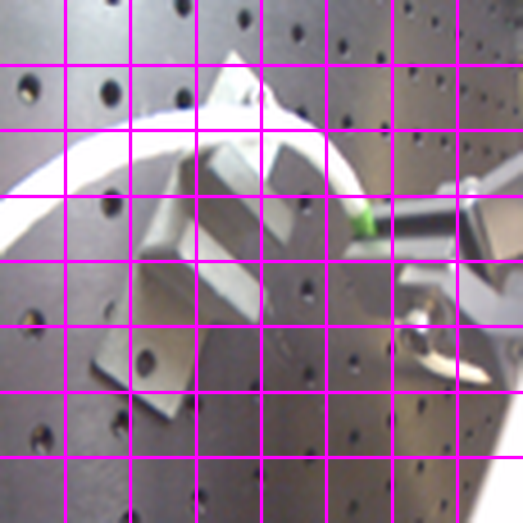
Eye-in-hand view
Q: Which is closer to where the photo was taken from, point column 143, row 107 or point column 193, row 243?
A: Point column 193, row 243
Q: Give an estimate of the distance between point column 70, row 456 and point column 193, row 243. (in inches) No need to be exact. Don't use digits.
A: Two inches
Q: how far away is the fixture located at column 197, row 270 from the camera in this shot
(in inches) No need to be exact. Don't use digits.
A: Five inches
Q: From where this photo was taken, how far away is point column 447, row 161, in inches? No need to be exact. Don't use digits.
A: Nine inches
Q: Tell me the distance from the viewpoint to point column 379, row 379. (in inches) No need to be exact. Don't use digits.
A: Eight inches
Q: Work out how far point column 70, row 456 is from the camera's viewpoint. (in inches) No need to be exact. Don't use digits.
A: Five inches
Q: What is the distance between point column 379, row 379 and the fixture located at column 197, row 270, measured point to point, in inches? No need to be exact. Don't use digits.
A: Five inches
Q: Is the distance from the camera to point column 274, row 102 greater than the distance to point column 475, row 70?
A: No
